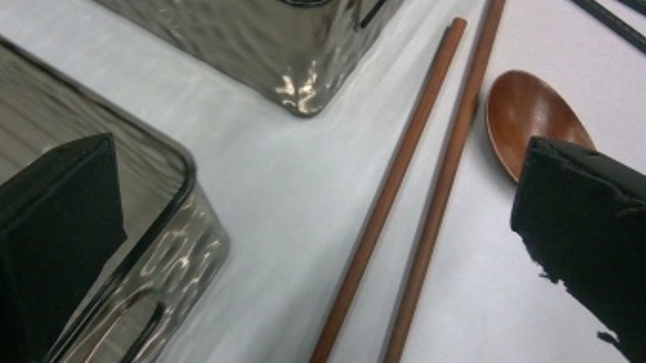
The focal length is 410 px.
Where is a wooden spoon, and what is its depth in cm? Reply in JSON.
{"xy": [527, 113], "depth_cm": 18.4}
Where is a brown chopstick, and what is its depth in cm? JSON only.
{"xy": [472, 86], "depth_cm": 20.5}
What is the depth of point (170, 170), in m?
0.136
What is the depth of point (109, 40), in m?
0.239
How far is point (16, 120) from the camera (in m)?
0.212
